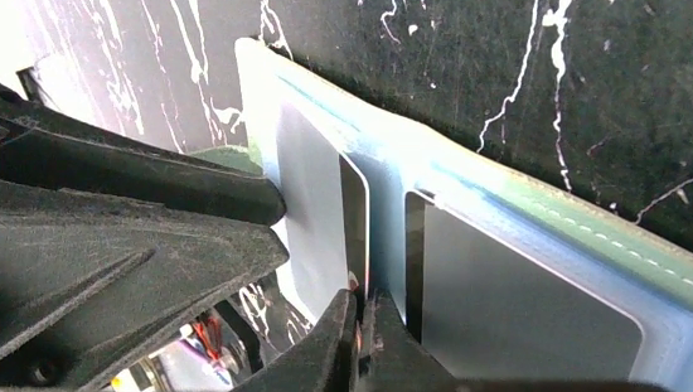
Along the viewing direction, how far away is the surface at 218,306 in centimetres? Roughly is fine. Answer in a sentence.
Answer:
Seen from the camera, the surface at 218,306 lies at a depth of 33 cm.
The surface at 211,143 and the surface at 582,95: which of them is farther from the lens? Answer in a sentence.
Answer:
Of the surface at 211,143 and the surface at 582,95, the more distant from the viewpoint is the surface at 211,143.
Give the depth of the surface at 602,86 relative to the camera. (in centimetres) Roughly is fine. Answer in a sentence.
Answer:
The estimated depth of the surface at 602,86 from the camera is 8 cm.
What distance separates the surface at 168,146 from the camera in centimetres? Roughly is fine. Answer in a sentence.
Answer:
The distance between the lens and the surface at 168,146 is 28 cm.
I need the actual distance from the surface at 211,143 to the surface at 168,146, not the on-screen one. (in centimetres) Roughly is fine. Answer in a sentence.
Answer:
The direct distance between the surface at 211,143 and the surface at 168,146 works out to 6 cm.
